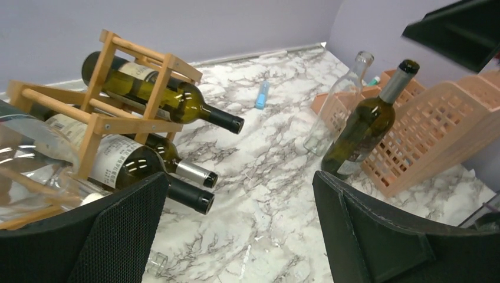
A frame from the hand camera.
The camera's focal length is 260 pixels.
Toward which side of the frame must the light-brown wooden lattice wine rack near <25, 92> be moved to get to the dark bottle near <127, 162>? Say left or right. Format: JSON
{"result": "right"}
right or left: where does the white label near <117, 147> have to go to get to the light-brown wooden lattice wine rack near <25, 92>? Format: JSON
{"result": "left"}
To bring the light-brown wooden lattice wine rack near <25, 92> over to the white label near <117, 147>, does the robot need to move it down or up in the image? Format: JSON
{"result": "down"}
